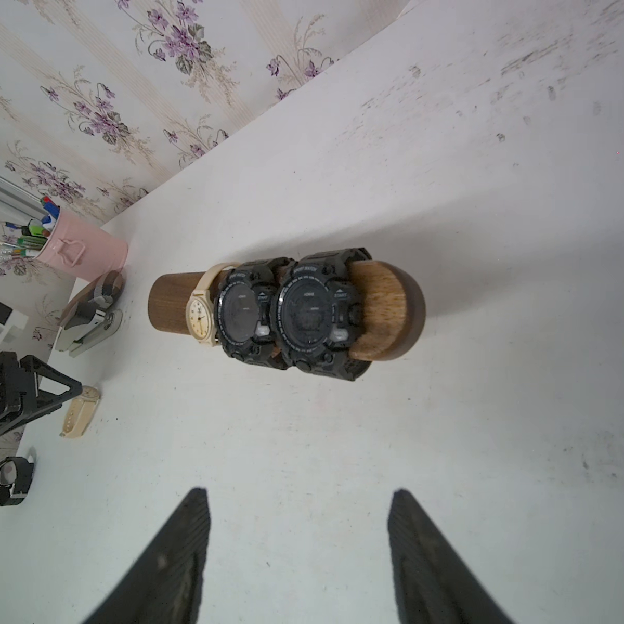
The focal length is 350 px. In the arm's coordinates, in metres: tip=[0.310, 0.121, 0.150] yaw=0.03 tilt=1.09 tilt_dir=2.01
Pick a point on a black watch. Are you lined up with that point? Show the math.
Black watch: pixel (318, 304)
Spot straight below the gripper: (451, 510)
Error right in the image ≈ -0.021 m
Error up in the image ≈ 0.088 m
Image right, in the arm's axes = (cos(yaw), sin(yaw)) = (cos(0.03), sin(0.03)) = (1.000, 0.030)
Image up, in the arm's axes = (-sin(yaw), cos(yaw)) = (-0.030, 1.000)
Move = error right * image right + error up * image up = -0.021 * (1.000, 0.030) + 0.088 * (-0.030, 1.000) = (-0.024, 0.087) m
New position = tip + move = (0.310, 0.121) + (-0.024, 0.087) = (0.286, 0.208) m
Distance to move = sqrt((-0.024)^2 + 0.087^2) = 0.090 m
Lined up (within 0.02 m)? 0.090 >= 0.02, so no
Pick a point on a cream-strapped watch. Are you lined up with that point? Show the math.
Cream-strapped watch: pixel (200, 317)
Spot straight below the gripper: (451, 510)
Error right in the image ≈ -0.129 m
Error up in the image ≈ 0.116 m
Image right, in the arm's axes = (cos(yaw), sin(yaw)) = (cos(0.03), sin(0.03)) = (1.000, 0.030)
Image up, in the arm's axes = (-sin(yaw), cos(yaw)) = (-0.030, 1.000)
Move = error right * image right + error up * image up = -0.129 * (1.000, 0.030) + 0.116 * (-0.030, 1.000) = (-0.132, 0.112) m
New position = tip + move = (0.310, 0.121) + (-0.132, 0.112) = (0.178, 0.233) m
Distance to move = sqrt((-0.132)^2 + 0.112^2) = 0.173 m
Lined up (within 0.02 m)? 0.173 >= 0.02, so no
